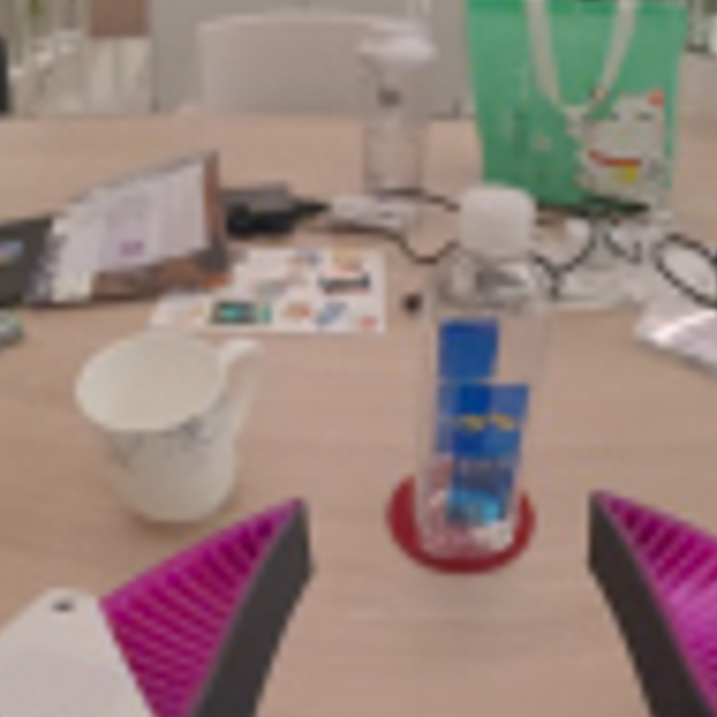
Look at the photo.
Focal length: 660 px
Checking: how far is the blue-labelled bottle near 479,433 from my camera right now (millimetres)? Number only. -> 287
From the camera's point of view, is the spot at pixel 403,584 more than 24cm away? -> yes
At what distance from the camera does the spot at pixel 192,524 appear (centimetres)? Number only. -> 39.1
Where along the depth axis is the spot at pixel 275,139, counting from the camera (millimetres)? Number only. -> 989
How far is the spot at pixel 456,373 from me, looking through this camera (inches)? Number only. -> 10.8
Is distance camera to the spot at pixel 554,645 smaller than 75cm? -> yes
